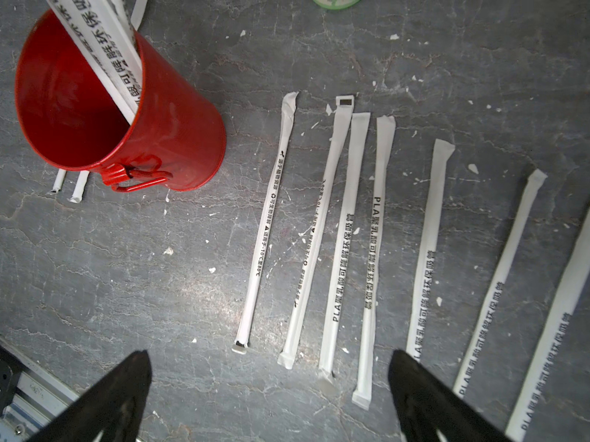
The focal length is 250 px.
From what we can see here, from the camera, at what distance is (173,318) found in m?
0.249

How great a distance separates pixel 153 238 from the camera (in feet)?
0.824

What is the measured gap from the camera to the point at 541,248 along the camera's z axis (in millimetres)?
210

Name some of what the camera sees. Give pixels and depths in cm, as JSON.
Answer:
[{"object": "red can", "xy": [177, 126], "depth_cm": 16.2}]

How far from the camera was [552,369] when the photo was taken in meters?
0.210

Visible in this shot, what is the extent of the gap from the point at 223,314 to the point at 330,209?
143mm

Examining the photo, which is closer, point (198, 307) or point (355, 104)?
point (355, 104)

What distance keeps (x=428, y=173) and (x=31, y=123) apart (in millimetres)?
290

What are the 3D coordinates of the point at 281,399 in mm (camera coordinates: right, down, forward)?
(-14, 160, 237)

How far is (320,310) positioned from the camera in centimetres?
23.1

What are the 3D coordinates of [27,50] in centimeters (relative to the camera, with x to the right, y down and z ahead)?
(-16.6, -9.9, 13.9)

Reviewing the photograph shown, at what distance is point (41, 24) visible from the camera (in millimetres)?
137

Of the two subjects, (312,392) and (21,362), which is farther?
(21,362)

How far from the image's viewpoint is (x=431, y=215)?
21.7 cm

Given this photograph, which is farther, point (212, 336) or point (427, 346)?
point (212, 336)

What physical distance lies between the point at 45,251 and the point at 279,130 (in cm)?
30.6

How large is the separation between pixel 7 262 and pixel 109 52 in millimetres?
322

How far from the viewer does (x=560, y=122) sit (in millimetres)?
209
